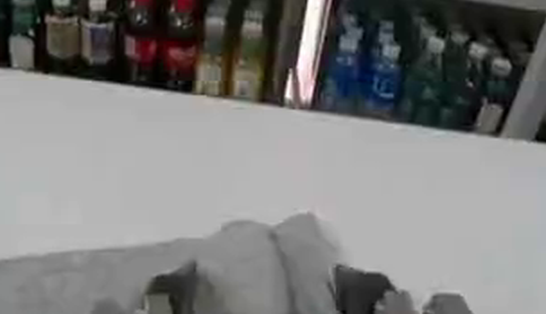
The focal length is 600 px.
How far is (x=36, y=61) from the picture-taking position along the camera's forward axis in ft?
3.591

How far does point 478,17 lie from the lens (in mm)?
1132

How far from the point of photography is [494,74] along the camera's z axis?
3.508ft

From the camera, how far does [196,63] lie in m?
1.103

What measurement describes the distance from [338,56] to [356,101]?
9.4cm

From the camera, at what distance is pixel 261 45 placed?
3.549 feet

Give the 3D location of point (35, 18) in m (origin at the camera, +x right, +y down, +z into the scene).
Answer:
(-0.428, -0.248, 1.055)

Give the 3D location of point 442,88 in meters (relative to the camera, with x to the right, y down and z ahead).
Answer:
(0.320, -0.129, 1.134)

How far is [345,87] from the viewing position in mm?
1123

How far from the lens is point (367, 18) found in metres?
1.143

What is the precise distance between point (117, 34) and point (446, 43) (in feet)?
2.017

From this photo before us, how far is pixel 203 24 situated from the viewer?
1.103m

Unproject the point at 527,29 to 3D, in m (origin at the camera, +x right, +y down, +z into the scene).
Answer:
(0.481, -0.241, 1.138)

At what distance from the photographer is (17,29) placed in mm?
1053
